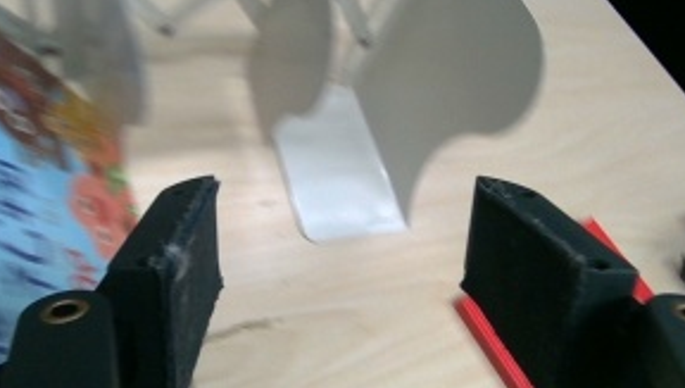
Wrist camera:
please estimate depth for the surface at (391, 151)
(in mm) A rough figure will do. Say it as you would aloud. four hundred four millimetres
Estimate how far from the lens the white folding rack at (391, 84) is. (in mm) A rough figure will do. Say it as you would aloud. three hundred eighty-nine millimetres
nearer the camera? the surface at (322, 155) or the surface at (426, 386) the surface at (426, 386)
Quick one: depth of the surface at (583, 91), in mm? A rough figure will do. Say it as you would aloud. five hundred ninety millimetres
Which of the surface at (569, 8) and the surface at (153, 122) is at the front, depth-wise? the surface at (153, 122)
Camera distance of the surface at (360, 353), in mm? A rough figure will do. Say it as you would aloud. three hundred thirty-one millimetres
